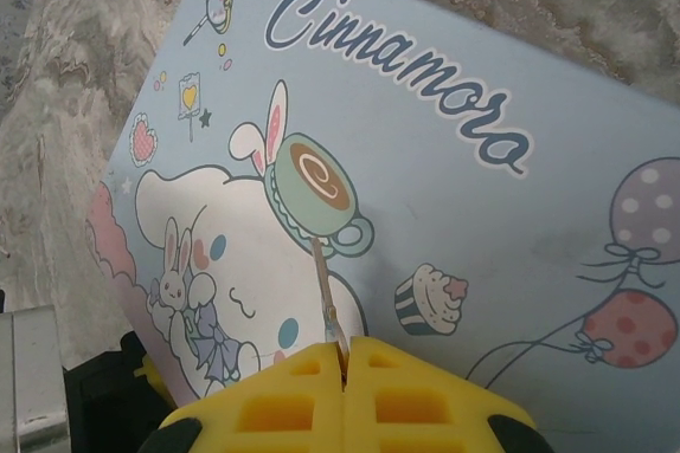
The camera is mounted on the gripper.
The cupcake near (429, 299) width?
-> 1.3 cm.
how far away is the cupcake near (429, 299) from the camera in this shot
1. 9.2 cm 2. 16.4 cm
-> 1
